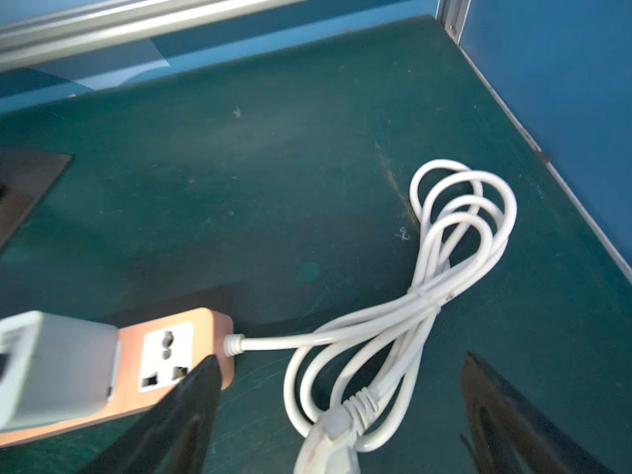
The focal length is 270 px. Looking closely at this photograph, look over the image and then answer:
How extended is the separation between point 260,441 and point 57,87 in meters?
0.489

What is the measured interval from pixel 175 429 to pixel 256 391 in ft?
0.409

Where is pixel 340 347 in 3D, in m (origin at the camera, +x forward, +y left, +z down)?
(0.181, -0.017, 0.068)

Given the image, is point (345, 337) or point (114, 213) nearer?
point (345, 337)

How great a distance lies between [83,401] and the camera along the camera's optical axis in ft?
0.563

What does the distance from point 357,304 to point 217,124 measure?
0.257 meters

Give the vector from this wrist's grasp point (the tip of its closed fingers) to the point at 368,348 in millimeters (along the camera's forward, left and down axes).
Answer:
(80, -28, 23)

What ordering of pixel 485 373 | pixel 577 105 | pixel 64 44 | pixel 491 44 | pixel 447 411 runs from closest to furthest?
pixel 485 373, pixel 447 411, pixel 577 105, pixel 491 44, pixel 64 44

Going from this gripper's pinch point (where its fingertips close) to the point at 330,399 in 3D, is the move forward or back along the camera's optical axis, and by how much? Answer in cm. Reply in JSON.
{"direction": "forward", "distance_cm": 7.9}

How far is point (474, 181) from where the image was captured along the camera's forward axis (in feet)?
0.737

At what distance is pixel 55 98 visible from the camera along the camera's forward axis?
1.275 feet

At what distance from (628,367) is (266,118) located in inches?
14.73

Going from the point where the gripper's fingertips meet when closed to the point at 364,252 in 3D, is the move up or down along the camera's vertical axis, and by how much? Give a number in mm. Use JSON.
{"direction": "up", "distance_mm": 34}

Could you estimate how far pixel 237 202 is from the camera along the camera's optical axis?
0.877ft

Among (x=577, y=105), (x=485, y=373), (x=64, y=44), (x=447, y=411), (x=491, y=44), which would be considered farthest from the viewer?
(x=64, y=44)

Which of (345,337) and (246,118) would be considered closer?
(345,337)

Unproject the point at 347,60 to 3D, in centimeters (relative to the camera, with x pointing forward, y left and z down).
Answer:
(34.5, -4.4, -22.2)

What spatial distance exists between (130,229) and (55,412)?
0.152 meters

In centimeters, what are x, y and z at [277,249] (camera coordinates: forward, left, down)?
(23.8, 3.3, 0.9)

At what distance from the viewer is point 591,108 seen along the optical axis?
0.196 m

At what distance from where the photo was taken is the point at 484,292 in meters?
0.198

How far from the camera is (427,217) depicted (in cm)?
21.6

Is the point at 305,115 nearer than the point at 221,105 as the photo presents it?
Yes

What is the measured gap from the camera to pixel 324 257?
228 millimetres

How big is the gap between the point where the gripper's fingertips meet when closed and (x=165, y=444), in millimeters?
52

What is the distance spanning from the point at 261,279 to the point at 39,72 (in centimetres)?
41.3

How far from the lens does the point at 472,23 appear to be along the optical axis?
11.87 inches
